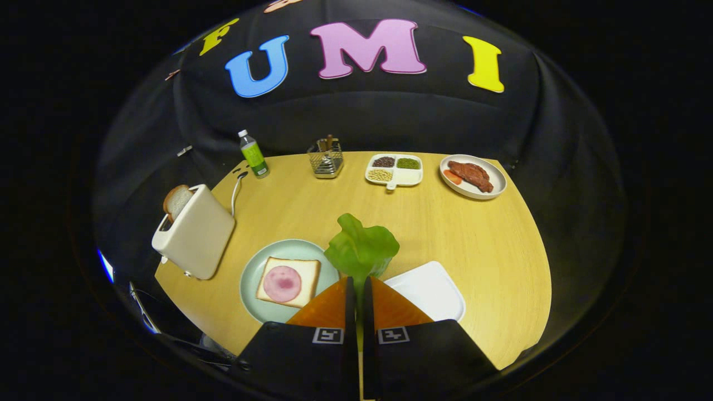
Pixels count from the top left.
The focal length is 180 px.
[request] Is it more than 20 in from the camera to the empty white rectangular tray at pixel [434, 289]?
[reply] no
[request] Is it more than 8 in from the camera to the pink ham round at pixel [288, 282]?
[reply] yes
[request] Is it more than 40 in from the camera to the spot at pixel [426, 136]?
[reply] no
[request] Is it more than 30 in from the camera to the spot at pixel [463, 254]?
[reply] no
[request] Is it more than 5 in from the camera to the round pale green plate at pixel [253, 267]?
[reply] yes
